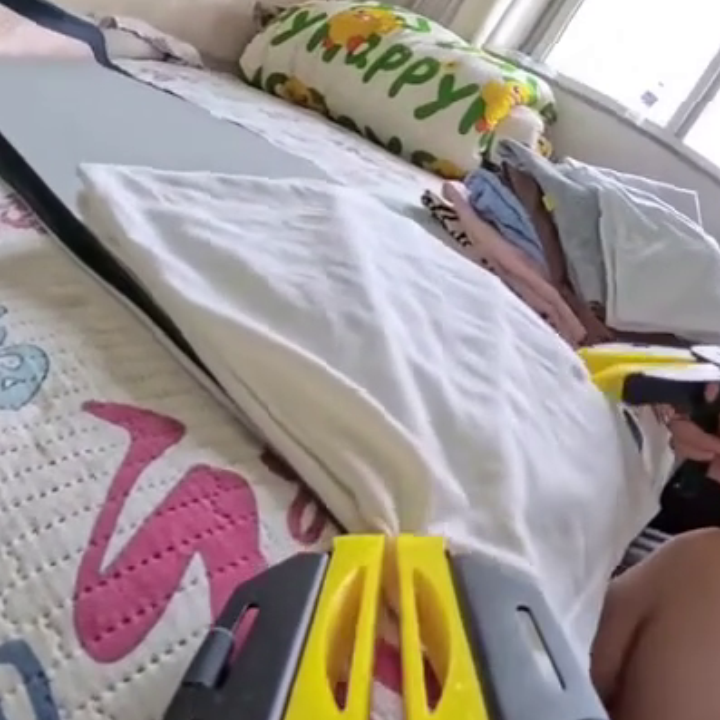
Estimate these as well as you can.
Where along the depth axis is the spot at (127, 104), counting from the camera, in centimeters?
about 80.6 cm
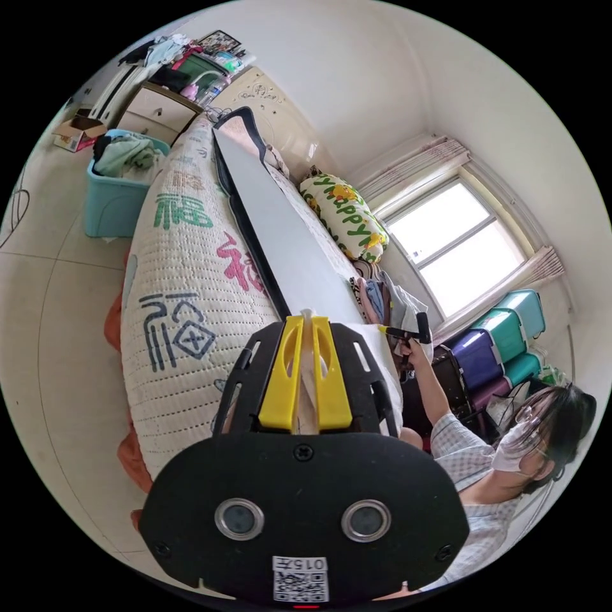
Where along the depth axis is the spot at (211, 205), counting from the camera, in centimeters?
about 27.9 cm
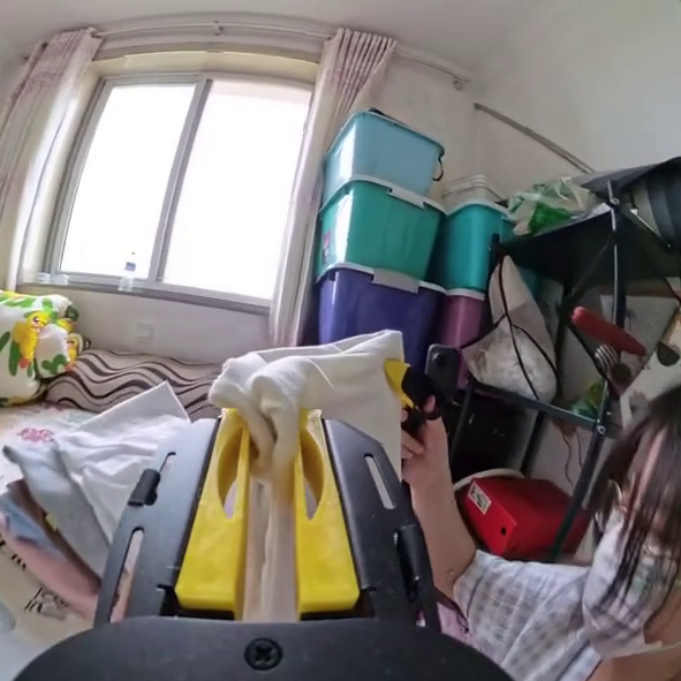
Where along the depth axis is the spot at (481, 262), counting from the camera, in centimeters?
about 112.7 cm
